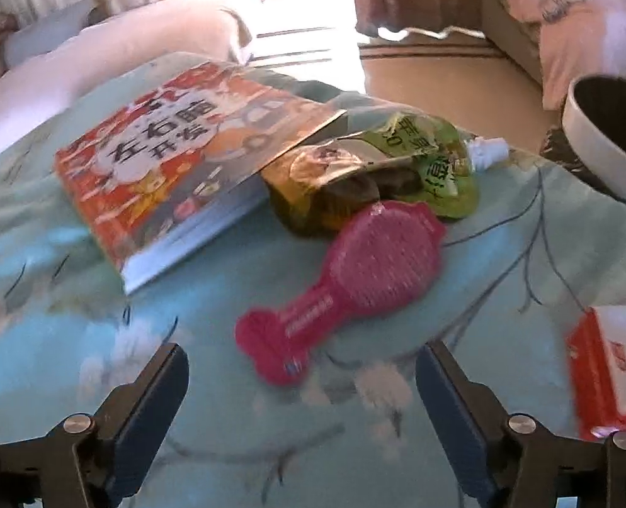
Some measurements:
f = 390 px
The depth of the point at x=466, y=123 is 110 centimeters.
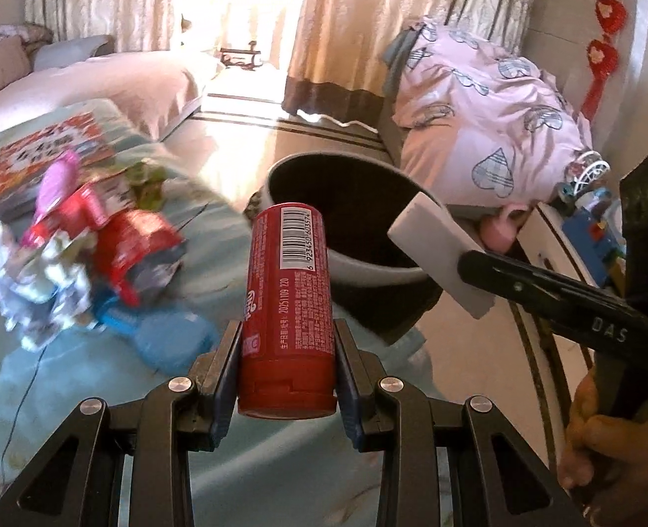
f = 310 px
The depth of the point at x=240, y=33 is 246 centimeters.
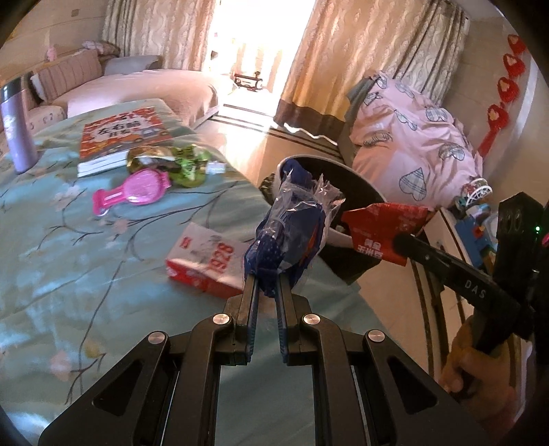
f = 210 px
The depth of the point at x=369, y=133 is 113 centimeters.
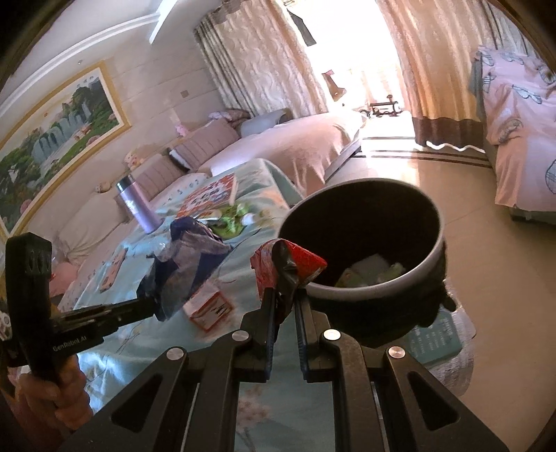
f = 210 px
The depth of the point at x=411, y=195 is 24 centimeters.
